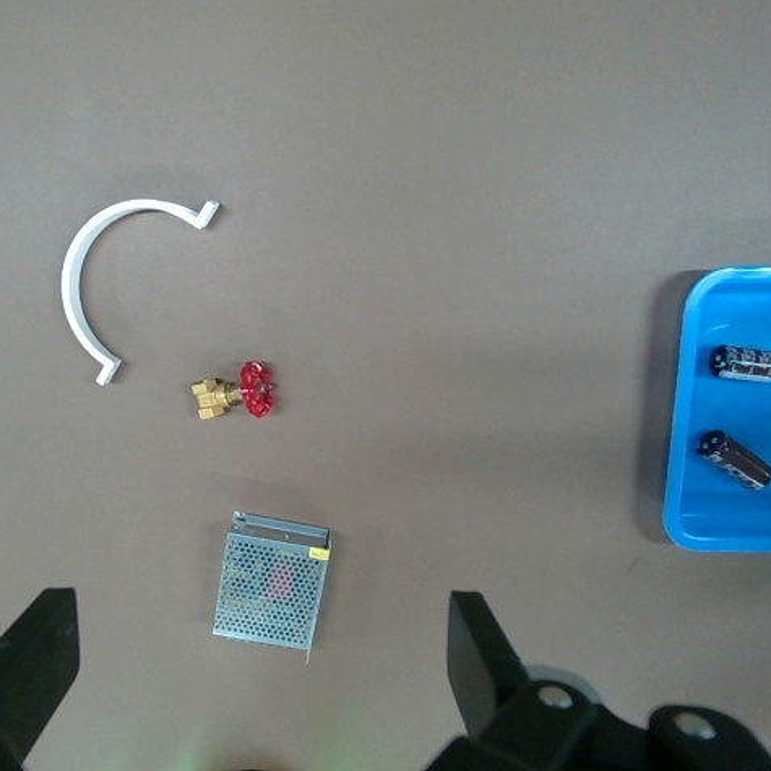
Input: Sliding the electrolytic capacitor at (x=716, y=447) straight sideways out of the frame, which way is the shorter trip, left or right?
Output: right
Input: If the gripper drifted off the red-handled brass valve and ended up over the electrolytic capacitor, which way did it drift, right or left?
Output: right
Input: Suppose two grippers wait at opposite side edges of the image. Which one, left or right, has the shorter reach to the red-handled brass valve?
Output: left
